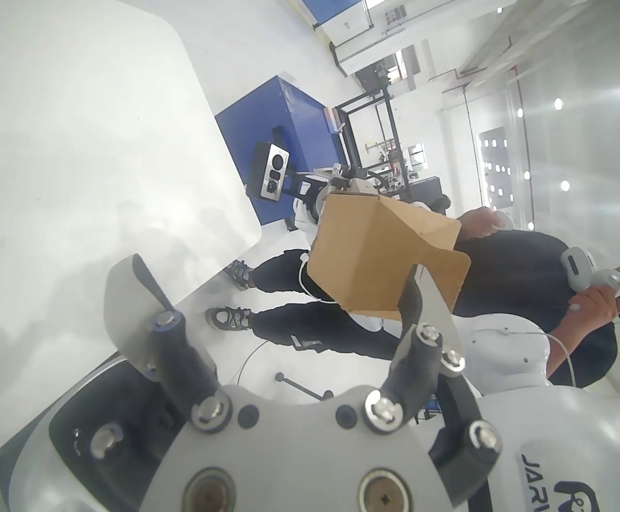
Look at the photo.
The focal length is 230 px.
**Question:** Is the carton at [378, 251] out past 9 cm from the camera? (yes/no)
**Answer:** yes

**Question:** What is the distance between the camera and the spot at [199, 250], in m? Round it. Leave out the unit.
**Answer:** 0.49

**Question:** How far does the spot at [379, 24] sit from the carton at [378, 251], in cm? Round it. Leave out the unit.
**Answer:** 659

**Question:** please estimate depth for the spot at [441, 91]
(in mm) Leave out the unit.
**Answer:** 5889

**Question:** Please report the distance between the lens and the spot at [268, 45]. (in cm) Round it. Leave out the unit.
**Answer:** 261

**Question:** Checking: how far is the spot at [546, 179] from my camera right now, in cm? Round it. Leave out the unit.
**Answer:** 467

